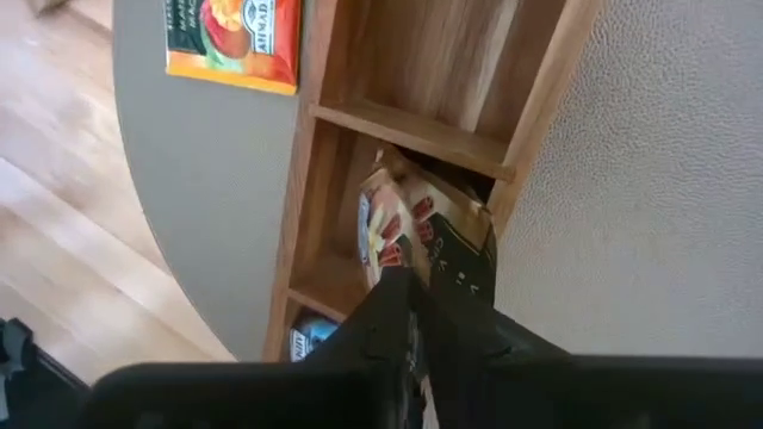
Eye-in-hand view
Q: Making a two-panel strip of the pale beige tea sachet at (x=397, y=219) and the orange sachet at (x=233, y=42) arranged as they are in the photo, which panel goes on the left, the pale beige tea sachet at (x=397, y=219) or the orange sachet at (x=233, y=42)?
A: the orange sachet
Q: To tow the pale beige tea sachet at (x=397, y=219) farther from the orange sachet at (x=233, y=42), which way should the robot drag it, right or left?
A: right
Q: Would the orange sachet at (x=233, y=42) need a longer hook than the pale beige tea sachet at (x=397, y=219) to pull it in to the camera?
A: yes
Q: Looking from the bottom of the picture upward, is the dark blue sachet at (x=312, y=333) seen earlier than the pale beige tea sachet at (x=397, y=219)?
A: yes
